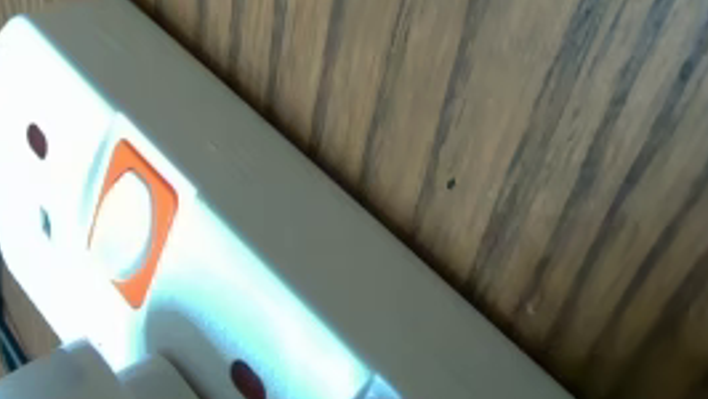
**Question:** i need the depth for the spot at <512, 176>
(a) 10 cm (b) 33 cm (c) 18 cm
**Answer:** a

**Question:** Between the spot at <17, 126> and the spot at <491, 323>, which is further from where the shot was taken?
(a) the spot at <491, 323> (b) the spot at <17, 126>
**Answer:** b

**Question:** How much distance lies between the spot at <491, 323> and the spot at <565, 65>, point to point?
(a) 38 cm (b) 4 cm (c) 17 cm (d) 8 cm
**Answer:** b

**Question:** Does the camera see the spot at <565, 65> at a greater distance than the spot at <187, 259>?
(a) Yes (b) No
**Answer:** b

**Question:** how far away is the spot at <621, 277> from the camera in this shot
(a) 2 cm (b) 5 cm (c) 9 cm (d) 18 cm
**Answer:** c

